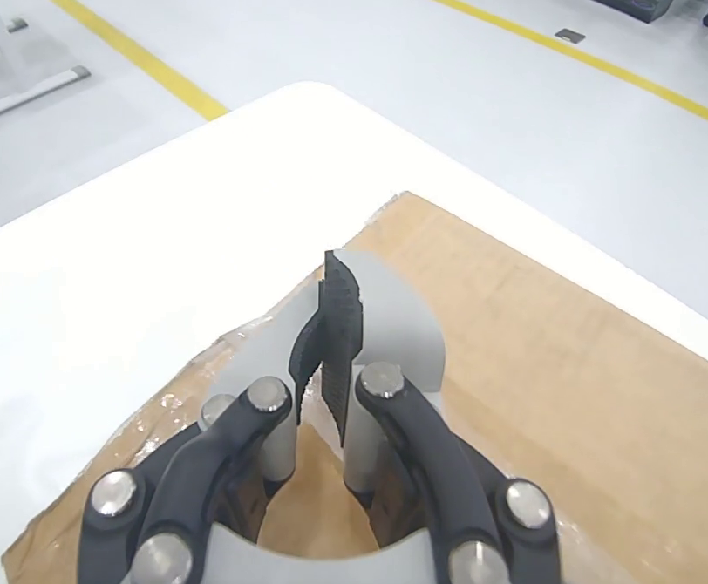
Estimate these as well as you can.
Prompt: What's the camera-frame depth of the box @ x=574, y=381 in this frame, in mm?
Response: It's 177 millimeters away.

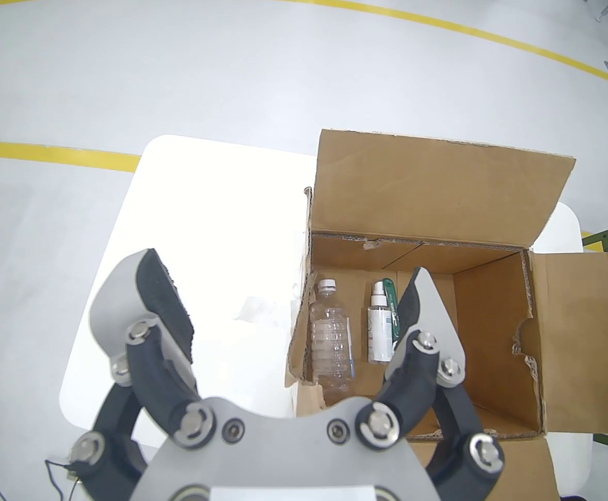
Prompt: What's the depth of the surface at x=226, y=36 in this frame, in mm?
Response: It's 1440 millimeters away.

